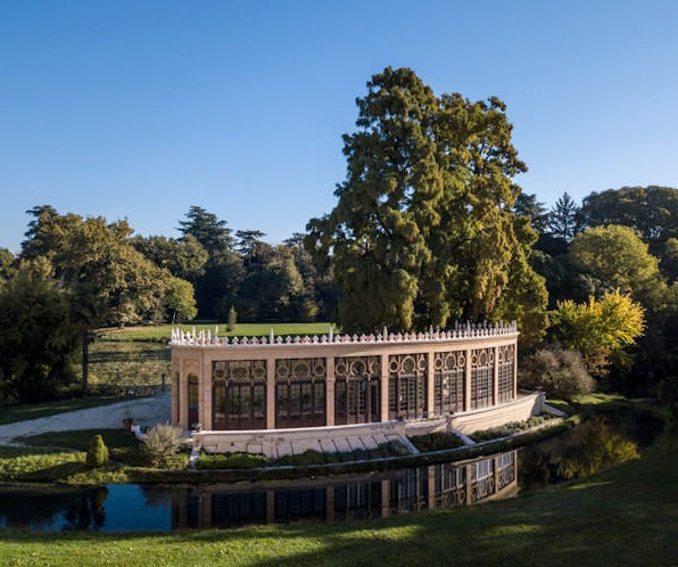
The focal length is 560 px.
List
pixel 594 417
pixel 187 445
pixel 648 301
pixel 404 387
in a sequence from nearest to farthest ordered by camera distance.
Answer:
pixel 187 445 → pixel 404 387 → pixel 594 417 → pixel 648 301

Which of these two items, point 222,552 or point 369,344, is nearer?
point 222,552

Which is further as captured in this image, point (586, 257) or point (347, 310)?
point (586, 257)

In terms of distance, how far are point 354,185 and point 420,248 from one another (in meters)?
4.19

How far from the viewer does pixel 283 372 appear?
70.8ft

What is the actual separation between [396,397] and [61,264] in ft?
118

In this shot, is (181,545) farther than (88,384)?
No

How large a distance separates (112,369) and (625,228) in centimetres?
4575

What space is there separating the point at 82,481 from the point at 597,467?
60.6 ft

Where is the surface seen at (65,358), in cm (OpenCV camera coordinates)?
(-1592, 434, 3259)

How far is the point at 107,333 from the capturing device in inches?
2410

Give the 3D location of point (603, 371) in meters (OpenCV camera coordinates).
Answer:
(17.30, 5.77, 36.62)

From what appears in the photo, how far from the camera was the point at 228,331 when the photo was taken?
58.9 metres

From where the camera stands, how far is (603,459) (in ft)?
73.9

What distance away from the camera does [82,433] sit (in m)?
22.8

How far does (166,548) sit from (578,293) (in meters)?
41.1

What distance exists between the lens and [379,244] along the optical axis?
84.8 ft

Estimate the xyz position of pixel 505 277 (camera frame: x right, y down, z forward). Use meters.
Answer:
(8.63, -0.32, 28.98)

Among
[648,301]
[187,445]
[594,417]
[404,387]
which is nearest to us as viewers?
[187,445]

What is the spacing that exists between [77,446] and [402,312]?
14256 mm

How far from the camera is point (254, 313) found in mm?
73934

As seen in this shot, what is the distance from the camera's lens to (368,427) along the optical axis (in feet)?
73.1

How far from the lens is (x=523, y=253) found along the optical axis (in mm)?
32064
